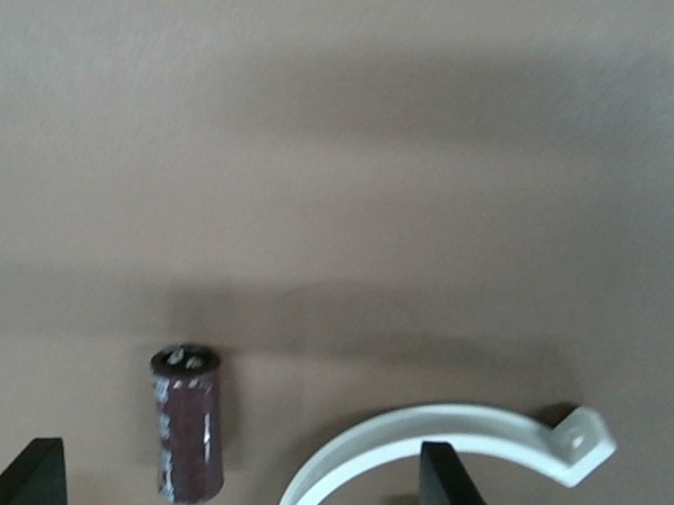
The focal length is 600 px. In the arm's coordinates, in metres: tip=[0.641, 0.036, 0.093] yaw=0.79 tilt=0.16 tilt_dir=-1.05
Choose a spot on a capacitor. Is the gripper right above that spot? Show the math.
Capacitor: at (190, 423)
Where the gripper would land: (265, 334)
Gap right in the image ≈ -0.029 m
Gap up in the image ≈ -0.027 m
Image right, in the arm's axes = (cos(yaw), sin(yaw)) = (cos(0.79), sin(0.79)) = (0.704, 0.710)
Image up, in the arm's axes = (-sin(yaw), cos(yaw)) = (-0.710, 0.704)
Move = gap right · image right + gap up · image up = -0.029 · (0.704, 0.710) + (-0.027) · (-0.710, 0.704) = (-0.001, -0.040) m
New position = tip + move = (0.641, 0.036) + (-0.001, -0.040) = (0.640, -0.004) m
Distance to move = √((-0.001)² + (-0.040)²) = 0.040 m
Lined up (within 0.02 m)? 0.040 ≥ 0.02, so no
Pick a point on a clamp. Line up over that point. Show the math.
Clamp: at (356, 454)
Where the gripper would land: (265, 334)
Gap right in the image ≈ 0.038 m
Gap up in the image ≈ -0.047 m
Image right, in the arm's axes = (cos(yaw), sin(yaw)) = (cos(0.79), sin(0.79)) = (0.704, 0.710)
Image up, in the arm's axes = (-sin(yaw), cos(yaw)) = (-0.710, 0.704)
Move = gap right · image right + gap up · image up = 0.038 · (0.704, 0.710) + (-0.047) · (-0.710, 0.704) = (0.060, -0.006) m
New position = tip + move = (0.641, 0.036) + (0.060, -0.006) = (0.701, 0.030) m
Distance to move = √(0.060² + (-0.006)²) = 0.060 m
Lined up before the move (within 0.02 m)? 0.060 ≥ 0.02, so no
